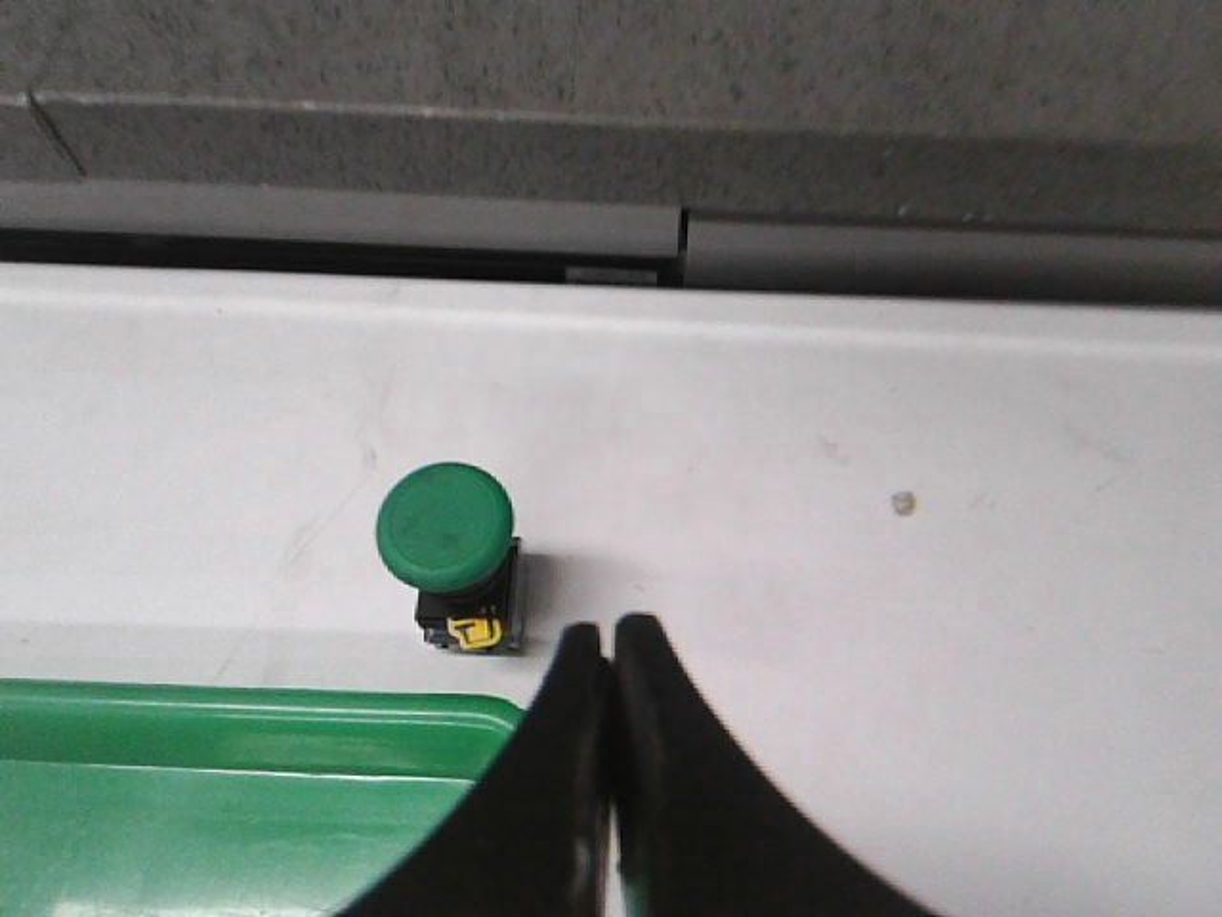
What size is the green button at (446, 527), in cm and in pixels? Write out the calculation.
Physical span ≈ 3.7 cm
Edges: (377, 527), (512, 527)
Span in the image = 512 - 377 = 135 px
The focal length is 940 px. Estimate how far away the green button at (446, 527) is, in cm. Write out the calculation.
Depth = focal length * physical span / span in the image = 940 * 3.7 / 135 = 25.8 cm
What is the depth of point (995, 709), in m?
0.306
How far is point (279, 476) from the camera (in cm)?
35.0
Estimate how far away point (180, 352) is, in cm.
38.0
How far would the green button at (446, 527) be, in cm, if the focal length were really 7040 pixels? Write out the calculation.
Depth = focal length * physical span / span in the image = 7040 * 3.7 / 135 = 192.9 cm
